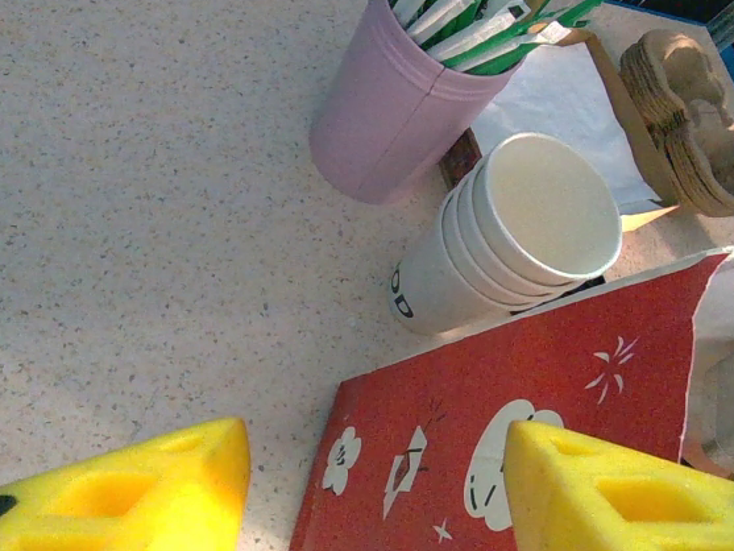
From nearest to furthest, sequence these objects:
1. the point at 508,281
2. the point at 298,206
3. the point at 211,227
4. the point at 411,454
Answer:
the point at 411,454 → the point at 508,281 → the point at 211,227 → the point at 298,206

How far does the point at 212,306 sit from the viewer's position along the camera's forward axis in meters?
0.346

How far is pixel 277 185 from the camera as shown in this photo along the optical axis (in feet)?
1.303

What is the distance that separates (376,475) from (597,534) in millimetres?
183

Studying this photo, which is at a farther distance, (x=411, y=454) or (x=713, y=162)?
(x=713, y=162)

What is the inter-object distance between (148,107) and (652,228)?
0.503 meters

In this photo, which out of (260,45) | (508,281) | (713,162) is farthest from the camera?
(713,162)

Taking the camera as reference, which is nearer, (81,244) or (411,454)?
(411,454)

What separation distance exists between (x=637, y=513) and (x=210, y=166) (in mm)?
365

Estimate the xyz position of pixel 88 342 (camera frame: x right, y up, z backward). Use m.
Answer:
(-0.169, -0.040, -0.312)

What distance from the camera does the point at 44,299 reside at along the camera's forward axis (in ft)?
1.020

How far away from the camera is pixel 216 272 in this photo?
356 millimetres

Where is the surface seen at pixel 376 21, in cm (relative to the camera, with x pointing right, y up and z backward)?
(0.5, 14.9, -29.5)

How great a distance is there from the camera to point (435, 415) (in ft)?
0.657

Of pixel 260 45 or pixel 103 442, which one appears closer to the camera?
pixel 103 442

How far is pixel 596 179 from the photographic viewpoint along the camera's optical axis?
29.1 centimetres

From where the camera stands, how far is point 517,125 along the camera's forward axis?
474mm

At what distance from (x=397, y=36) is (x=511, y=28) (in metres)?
0.068

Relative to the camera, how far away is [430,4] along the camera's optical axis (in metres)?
0.271

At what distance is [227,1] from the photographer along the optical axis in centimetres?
44.5

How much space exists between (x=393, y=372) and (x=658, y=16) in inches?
30.24

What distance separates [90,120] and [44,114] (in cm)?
2.9

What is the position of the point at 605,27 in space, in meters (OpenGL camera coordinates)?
(0.314, 0.327, -0.657)
